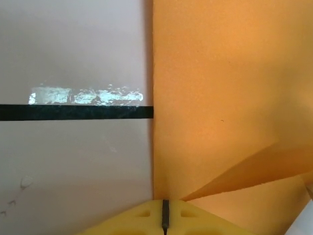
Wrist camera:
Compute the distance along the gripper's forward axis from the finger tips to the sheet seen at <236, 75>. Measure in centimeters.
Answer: About 3.0 cm.
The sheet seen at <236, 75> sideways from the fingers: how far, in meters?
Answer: 0.027 m right.
